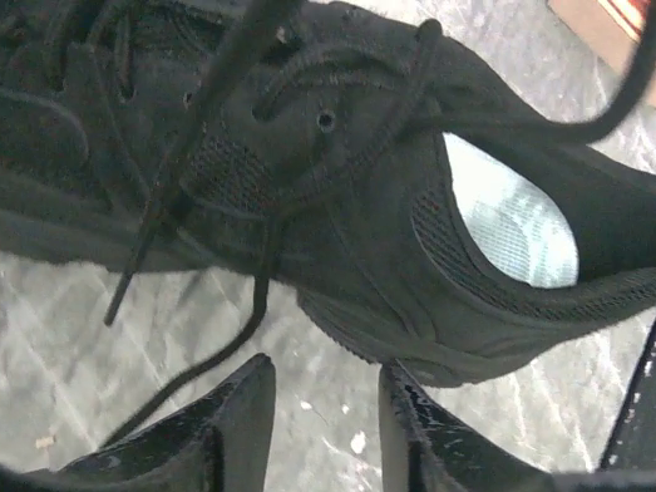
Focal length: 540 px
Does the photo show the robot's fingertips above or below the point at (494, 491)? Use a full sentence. The robot's fingertips appear above the point at (494, 491) in the photo.
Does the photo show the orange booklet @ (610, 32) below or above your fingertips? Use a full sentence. In the photo, the orange booklet @ (610, 32) is above the fingertips.
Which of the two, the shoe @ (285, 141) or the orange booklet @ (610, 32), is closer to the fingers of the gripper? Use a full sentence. Of the shoe @ (285, 141) and the orange booklet @ (610, 32), the one the claw is nearest to is the shoe.
